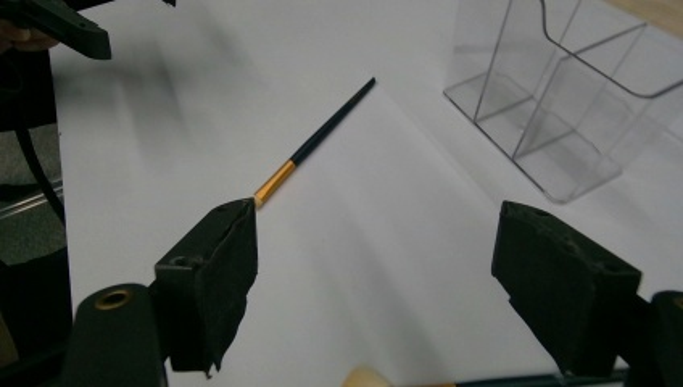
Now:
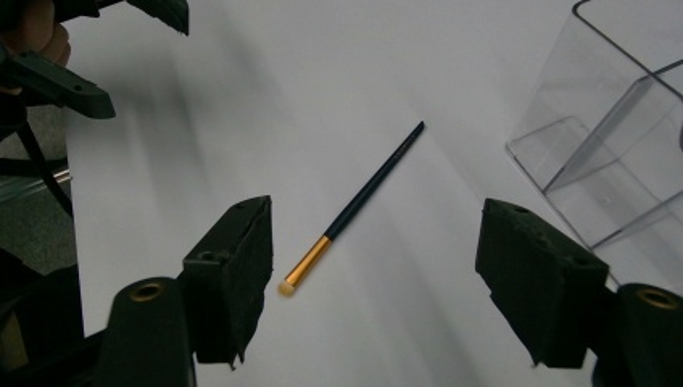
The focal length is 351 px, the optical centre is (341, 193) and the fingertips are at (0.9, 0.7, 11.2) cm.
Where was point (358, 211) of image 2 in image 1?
[320, 142]
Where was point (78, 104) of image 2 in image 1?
[80, 42]
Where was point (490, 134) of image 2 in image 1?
[429, 84]
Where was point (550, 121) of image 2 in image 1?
[477, 73]
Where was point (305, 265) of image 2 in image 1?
[271, 184]
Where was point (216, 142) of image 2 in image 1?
[196, 105]
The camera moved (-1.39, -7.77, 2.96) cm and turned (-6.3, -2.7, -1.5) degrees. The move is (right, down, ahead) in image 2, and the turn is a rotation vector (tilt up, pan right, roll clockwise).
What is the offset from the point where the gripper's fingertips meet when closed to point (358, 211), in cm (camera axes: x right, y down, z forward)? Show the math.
In image 1: (320, 142)
Lens distortion: small
Corrected for the turn = (320, 142) rotated by (6.3, 2.7, 1.5) degrees = (338, 102)
Parallax in y = 102 − 211 = -109 px
Pixels from centre = 102 − 193 = -91 px
Depth = (focal length × move down − pixels from centre × move ahead) ÷ parallax = (351 × (-7.77) − (-91) × 2.96) ÷ (-109) = (-2727.27 − (-269.36)) ÷ (-109) = -2457.91 ÷ (-109) = 22.5 cm
Right of the camera = (x − centre x) × depth ÷ focal length = (358 − 341) × 22.5 ÷ 351 = 1.1 cm
Down from the camera = (y − centre y) × depth ÷ focal length = (211 − 193) × 22.5 ÷ 351 = 1.2 cm
Offset = (right, down, depth) − fingertips = (1.1, 1.2, 22.5) − (0.9, 0.7, 11.2) = (0.2, 0.5, 11.3) cm
Is that point where the fingertips would close? no
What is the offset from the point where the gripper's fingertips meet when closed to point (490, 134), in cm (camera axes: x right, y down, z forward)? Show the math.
In image 1: (429, 84)
Lens distortion: small
Corrected for the turn = (429, 84) rotated by (6.3, 2.7, 1.5) degrees = (454, 41)
Parallax in y = 41 − 134 = -93 px
Pixels from centre = 41 − 193 = -152 px
Depth = (focal length × move down − pixels from centre × move ahead) ÷ parallax = (351 × (-7.77) − (-152) × 2.96) ÷ (-93) = (-2727.27 − (-449.92)) ÷ (-93) = -2277.35 ÷ (-93) = 24.5 cm
Right of the camera = (x − centre x) × depth ÷ focal length = (490 − 341) × 24.5 ÷ 351 = 10.4 cm
Down from the camera = (y − centre y) × depth ÷ focal length = (134 − 193) × 24.5 ÷ 351 = -4.1 cm
Offset = (right, down, depth) − fingertips = (10.4, -4.1, 24.5) − (0.9, 0.7, 11.2) = (9.5, -4.8, 13.3) cm
Is that point where the fingertips would close? no
